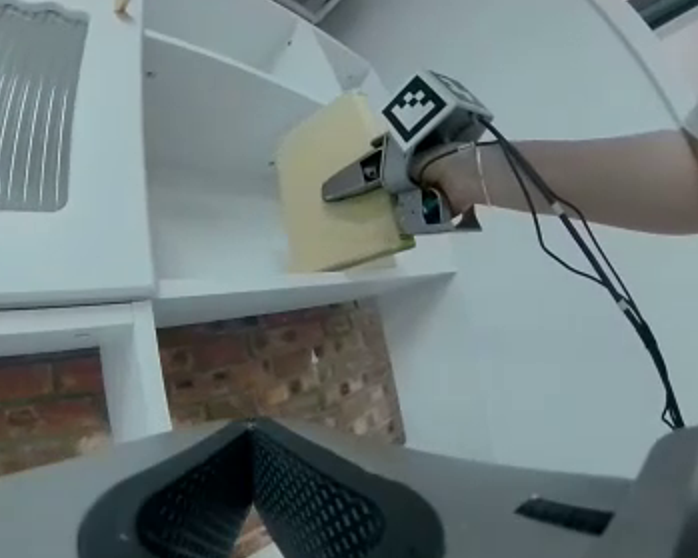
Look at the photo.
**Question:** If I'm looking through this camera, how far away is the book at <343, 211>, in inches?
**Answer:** 14.5

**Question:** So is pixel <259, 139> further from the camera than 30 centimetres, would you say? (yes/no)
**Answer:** yes

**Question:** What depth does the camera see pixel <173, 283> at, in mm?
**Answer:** 206

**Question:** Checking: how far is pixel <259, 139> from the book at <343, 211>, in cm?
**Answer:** 28.0

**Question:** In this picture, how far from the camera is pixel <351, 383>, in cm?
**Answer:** 83.2

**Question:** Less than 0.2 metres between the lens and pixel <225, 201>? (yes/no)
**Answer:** no

